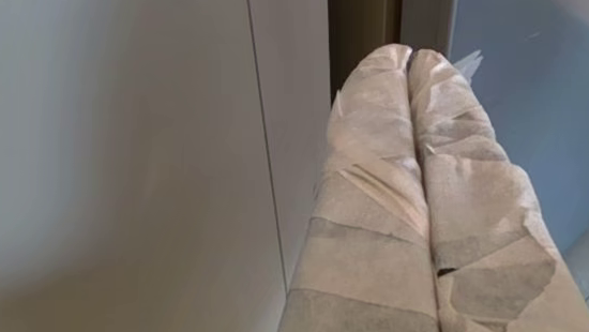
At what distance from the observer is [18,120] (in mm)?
351

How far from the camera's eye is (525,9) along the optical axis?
19.39 inches

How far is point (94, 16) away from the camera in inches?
13.61

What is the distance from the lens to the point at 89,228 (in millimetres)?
433

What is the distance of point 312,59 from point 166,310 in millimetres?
221

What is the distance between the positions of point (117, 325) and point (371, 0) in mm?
292

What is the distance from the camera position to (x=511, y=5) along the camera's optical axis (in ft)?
1.556

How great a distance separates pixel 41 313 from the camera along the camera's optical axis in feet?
1.465

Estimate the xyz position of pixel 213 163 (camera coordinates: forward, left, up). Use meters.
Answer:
(0.486, 0.055, 0.003)

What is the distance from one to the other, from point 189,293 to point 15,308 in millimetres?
156

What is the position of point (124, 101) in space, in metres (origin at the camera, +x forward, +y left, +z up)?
(0.394, 0.094, 0.037)

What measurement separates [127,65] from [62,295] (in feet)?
0.528

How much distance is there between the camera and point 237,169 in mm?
508

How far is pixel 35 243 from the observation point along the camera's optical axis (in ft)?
1.343

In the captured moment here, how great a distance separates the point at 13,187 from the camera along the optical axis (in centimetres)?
37.4

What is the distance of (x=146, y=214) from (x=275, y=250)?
0.593 ft

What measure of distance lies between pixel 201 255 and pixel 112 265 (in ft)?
0.280

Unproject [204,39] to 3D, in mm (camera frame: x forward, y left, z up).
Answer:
(410, 52, 75)
